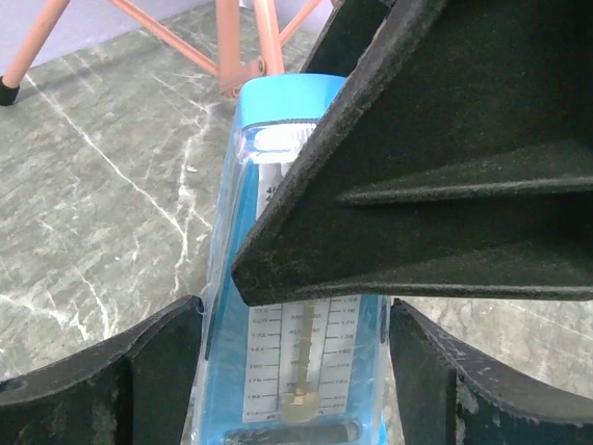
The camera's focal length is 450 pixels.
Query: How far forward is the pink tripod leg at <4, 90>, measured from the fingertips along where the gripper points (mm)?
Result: Approx. 302mm.
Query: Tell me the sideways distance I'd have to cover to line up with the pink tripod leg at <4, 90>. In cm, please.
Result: Left by 29.1cm.
